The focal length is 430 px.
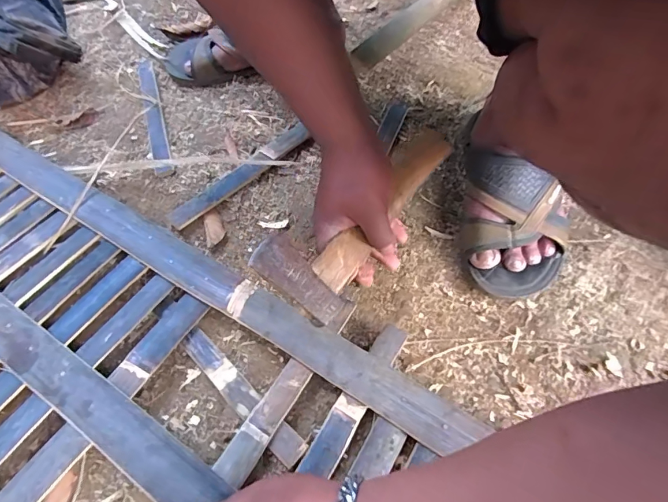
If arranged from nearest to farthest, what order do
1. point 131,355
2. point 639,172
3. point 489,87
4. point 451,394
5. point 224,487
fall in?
point 639,172 → point 224,487 → point 131,355 → point 451,394 → point 489,87

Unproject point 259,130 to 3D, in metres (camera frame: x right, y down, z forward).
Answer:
(-0.105, -0.165, 0.591)

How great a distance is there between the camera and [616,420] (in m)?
0.204

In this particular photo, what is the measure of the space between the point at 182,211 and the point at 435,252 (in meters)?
0.299

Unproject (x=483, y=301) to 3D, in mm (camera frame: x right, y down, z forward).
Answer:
(158, 54, 493)

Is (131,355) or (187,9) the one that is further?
(187,9)

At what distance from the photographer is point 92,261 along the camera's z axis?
43.7 cm

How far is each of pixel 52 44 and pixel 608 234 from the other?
2.463 ft

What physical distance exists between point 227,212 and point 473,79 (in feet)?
1.381

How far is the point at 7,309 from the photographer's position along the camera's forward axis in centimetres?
38.5

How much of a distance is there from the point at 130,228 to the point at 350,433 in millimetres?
307

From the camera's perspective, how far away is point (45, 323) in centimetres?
39.6

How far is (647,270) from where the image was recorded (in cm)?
51.2

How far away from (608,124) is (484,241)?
287 millimetres

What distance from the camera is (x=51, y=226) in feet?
1.491

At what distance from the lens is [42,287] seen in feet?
1.373

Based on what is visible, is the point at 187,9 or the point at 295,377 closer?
the point at 295,377

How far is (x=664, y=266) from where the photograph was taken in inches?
20.41

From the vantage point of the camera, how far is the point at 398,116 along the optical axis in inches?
24.46

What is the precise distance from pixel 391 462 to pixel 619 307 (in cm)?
29.3

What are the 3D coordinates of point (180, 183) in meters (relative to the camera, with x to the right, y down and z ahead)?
(-0.196, -0.086, 0.531)

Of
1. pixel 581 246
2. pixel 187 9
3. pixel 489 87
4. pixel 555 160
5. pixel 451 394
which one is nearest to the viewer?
pixel 555 160
